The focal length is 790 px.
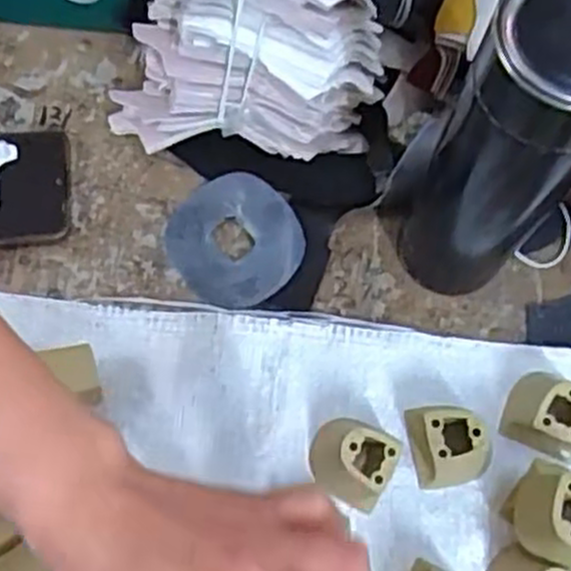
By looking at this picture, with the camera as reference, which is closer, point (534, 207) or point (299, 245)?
point (534, 207)

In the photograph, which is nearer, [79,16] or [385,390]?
[385,390]

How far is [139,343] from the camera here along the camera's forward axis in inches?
18.03

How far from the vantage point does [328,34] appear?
424 mm

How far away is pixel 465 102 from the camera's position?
0.343m

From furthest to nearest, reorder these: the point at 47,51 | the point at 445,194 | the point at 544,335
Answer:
the point at 47,51 > the point at 544,335 > the point at 445,194

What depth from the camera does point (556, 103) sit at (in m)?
0.280

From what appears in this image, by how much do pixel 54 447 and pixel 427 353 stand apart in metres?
0.247

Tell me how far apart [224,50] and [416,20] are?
13.6 cm

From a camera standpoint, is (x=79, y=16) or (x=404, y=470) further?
(x=79, y=16)

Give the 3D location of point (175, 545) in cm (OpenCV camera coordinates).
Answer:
(-4.1, 9.5, 29.2)

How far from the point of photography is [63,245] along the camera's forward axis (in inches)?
19.00

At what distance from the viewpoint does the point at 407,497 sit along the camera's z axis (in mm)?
448

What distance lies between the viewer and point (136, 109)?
1.626ft

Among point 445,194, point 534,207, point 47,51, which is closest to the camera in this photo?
point 534,207

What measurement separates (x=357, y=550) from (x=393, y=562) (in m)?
0.146

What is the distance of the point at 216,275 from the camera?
47.7 centimetres

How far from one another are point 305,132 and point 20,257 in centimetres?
19.1

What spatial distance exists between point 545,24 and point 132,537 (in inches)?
9.39

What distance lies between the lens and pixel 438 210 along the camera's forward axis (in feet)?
1.474

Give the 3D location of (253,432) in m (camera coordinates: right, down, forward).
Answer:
(-0.019, 0.082, 0.448)

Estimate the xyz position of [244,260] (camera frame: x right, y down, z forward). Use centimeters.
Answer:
(-2.5, -1.6, 47.9)

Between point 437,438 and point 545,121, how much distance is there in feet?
0.642
